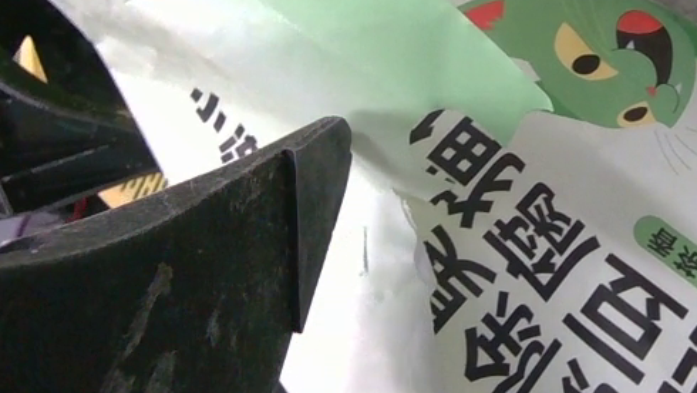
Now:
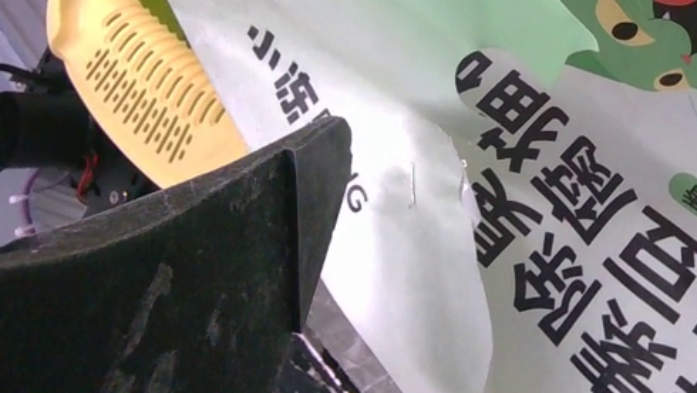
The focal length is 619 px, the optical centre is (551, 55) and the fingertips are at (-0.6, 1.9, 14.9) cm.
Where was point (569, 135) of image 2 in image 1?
[526, 183]
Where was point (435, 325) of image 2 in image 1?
out of view
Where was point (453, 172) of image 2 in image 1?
[402, 236]
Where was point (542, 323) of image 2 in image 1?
[496, 392]
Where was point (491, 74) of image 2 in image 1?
[443, 122]
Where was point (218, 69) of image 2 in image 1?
[157, 131]
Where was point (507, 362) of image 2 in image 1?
out of view
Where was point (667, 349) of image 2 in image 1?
out of view
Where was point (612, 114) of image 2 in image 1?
[572, 157]
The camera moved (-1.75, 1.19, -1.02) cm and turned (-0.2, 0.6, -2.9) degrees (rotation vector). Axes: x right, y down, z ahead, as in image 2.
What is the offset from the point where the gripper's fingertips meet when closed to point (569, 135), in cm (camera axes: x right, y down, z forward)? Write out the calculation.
Match in image 1: (526, 183)
Lens distortion: small
With the camera's turn undone = (526, 183) rotated by (0.2, -0.6, 2.9) degrees = (513, 179)
Shift in x = 513 - 569 = -56 px
Pixels from centre = 513 - 551 = -38 px
Depth = (focal length * move right - pixels from centre * move ahead) / shift = (619 * (-1.75) - (-38) * (-1.02)) / (-56) = (-1083.25 - 38.76) / (-56) = -1122.01 / (-56) = 20.0 cm
Right of the camera = (x - centre x) * depth / focal length = (569 - 551) * 20.0 / 619 = 0.6 cm
Down from the camera = (y - centre y) * depth / focal length = (135 - 55) * 20.0 / 619 = 2.6 cm
Offset = (right, down, depth) - fingertips = (0.6, 2.6, 20.0) - (-0.6, 1.9, 14.9) = (1.2, 0.7, 5.1) cm
Would closing now pinch that exact spot? no
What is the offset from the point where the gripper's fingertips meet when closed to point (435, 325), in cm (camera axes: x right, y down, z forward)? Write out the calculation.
Match in image 1: out of view, so can't triangulate
Depth ~ 15.4 cm
Right of the camera = (x - centre x) * depth / focal length = (435 - 551) * 15.4 / 619 = -2.9 cm
Down from the camera = (y - centre y) * depth / focal length = (325 - 55) * 15.4 / 619 = 6.7 cm
Offset = (right, down, depth) - fingertips = (-2.9, 6.7, 15.4) - (-0.6, 1.9, 14.9) = (-2.3, 4.8, 0.5) cm
Would closing now pinch that exact spot? no
